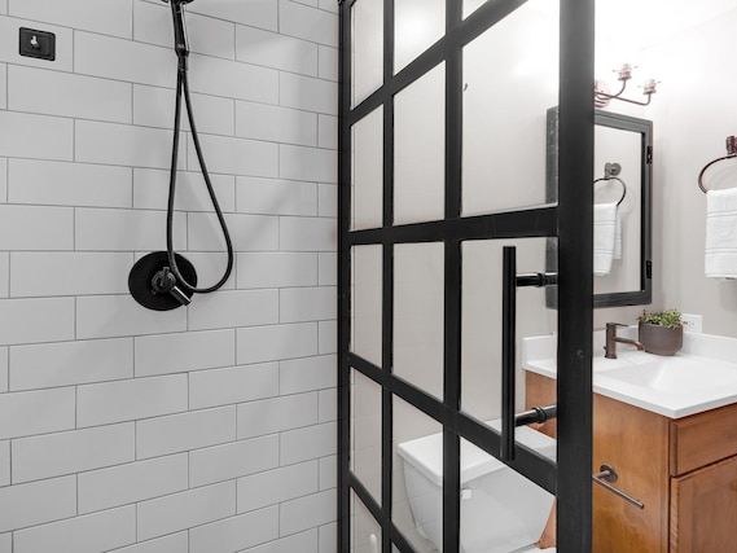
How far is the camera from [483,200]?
2.52ft

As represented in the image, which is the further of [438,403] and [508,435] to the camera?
[438,403]

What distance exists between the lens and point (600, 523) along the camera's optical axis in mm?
1472

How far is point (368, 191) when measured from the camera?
1.19m

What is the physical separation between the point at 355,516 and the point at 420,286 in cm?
78

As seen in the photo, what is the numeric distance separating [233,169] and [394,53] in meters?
0.52

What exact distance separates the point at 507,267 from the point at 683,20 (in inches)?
82.0

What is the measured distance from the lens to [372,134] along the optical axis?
45.6 inches

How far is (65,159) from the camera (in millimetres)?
1035

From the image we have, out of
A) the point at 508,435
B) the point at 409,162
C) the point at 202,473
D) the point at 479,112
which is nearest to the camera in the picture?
the point at 508,435

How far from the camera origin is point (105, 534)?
1.10 metres

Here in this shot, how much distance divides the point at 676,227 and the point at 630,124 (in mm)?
516

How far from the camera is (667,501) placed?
4.07 feet

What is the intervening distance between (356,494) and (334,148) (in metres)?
1.04

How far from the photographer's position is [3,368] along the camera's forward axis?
99 centimetres

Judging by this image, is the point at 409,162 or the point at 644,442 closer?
the point at 409,162

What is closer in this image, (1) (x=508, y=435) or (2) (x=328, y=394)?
(1) (x=508, y=435)

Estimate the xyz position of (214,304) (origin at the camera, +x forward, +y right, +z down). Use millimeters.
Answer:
(1196, -424, 78)

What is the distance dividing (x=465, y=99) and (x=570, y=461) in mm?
630

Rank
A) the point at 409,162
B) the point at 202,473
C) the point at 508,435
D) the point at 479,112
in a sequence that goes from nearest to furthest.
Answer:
1. the point at 508,435
2. the point at 479,112
3. the point at 409,162
4. the point at 202,473

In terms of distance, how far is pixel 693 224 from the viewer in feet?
6.29

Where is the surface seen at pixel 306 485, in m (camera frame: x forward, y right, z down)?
(1.34, -0.19, 0.65)

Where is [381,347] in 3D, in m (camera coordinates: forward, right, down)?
(1.11, 0.03, 0.18)
